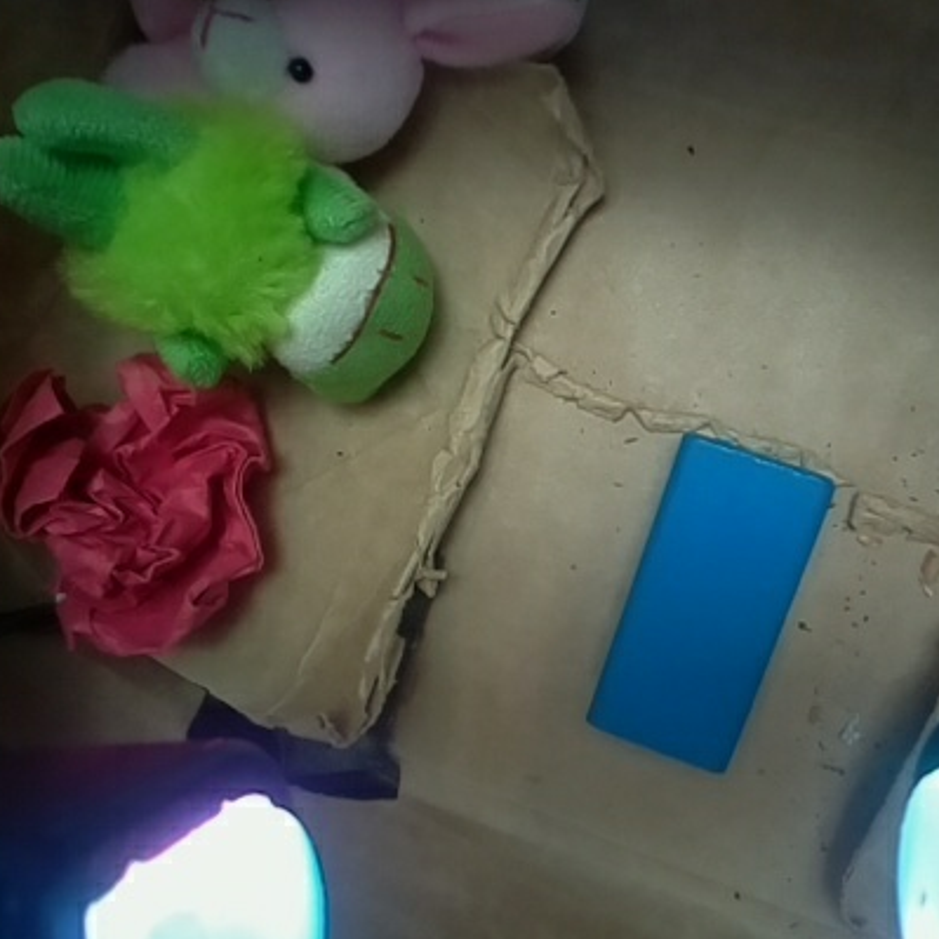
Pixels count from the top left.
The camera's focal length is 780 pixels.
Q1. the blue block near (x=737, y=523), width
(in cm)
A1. Probably around 3.2 centimetres.

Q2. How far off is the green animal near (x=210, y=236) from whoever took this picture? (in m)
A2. 0.135 metres.

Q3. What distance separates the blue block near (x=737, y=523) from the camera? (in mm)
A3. Estimated at 163 millimetres.

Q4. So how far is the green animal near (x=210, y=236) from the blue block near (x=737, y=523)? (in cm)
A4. It's about 11.5 centimetres.

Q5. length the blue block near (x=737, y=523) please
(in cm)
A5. Somewhere around 6.6 centimetres.

